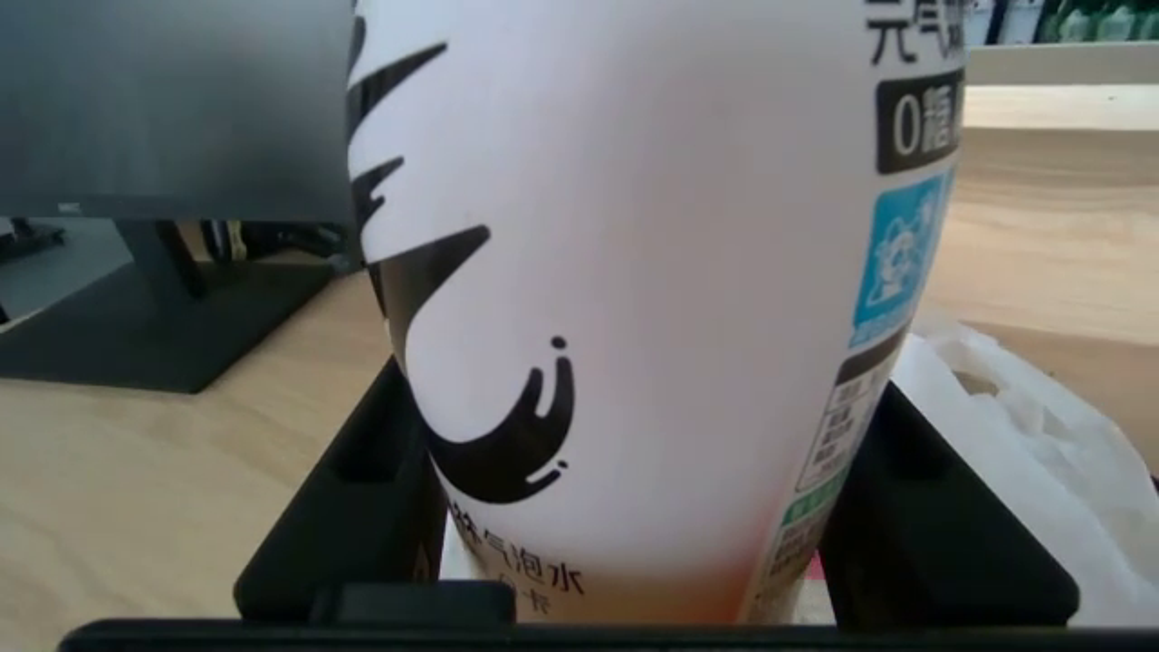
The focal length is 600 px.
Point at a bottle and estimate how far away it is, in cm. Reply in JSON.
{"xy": [654, 169], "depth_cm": 5.2}
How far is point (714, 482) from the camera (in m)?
0.07
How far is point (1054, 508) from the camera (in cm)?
22.9
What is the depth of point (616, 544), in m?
0.07
